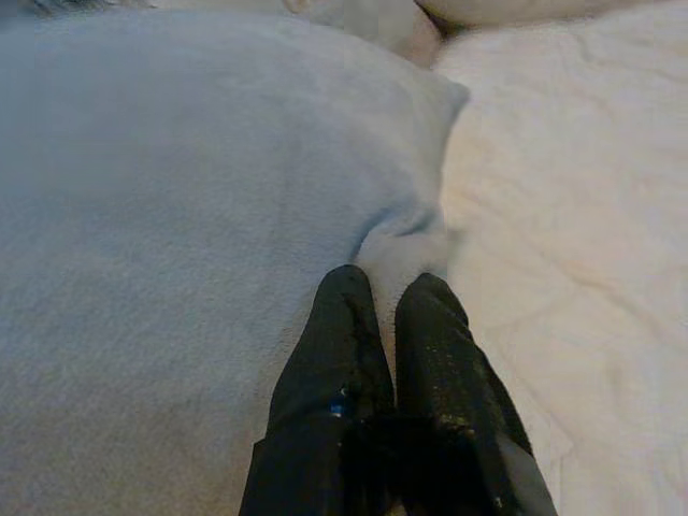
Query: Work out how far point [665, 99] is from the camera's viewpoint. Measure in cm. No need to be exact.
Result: 50
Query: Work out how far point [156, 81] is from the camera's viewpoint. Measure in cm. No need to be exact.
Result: 14
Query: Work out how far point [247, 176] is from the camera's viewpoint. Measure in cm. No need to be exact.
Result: 12
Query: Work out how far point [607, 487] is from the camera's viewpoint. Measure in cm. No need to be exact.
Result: 21
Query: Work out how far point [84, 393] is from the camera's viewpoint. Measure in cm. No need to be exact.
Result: 8
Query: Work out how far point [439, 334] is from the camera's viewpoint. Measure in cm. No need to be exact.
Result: 7
